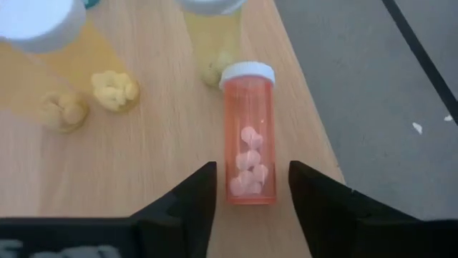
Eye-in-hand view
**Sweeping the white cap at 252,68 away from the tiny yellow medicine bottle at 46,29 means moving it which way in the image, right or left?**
right

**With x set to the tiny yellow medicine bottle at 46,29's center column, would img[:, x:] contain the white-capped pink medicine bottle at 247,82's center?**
yes

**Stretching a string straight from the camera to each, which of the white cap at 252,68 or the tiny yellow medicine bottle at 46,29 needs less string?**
the tiny yellow medicine bottle

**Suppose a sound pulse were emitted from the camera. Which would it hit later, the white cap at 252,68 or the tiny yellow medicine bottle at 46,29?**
the white cap

